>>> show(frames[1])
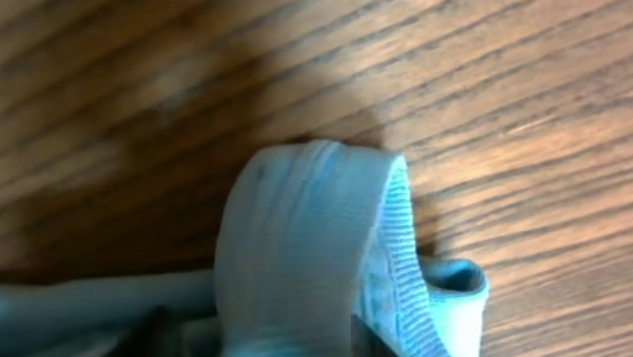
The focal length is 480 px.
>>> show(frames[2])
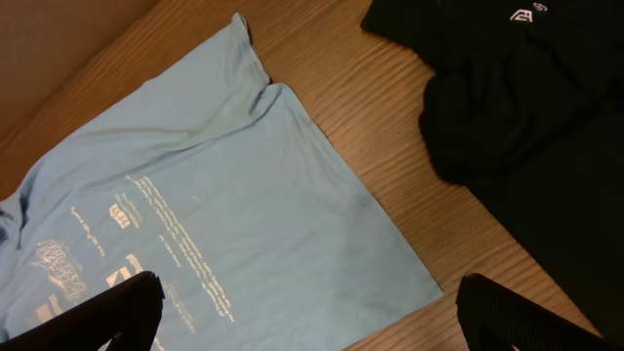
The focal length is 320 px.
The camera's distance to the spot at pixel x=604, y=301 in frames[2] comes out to fourteen inches.
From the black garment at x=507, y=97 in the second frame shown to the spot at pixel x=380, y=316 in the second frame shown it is twelve inches.
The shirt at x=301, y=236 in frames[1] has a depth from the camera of four inches.
